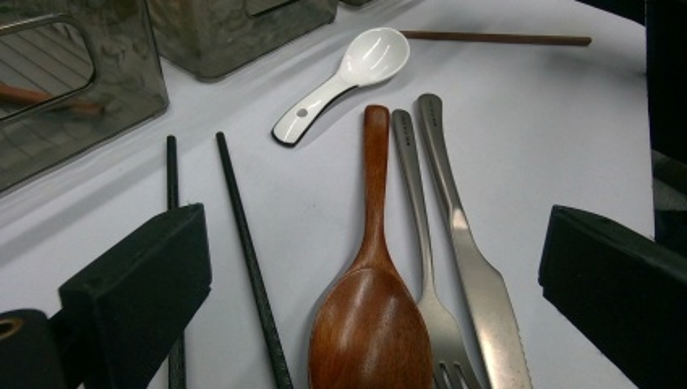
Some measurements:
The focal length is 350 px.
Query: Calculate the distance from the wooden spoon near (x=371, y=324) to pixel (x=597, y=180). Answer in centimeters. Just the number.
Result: 19.4
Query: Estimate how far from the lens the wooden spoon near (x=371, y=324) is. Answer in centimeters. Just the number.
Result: 12.2
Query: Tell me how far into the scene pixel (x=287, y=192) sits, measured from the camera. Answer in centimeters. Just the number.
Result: 17.6
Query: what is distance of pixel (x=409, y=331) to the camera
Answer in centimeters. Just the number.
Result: 12.3
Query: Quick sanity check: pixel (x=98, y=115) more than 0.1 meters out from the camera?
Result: Yes.
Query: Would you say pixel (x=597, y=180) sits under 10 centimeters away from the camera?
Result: No.
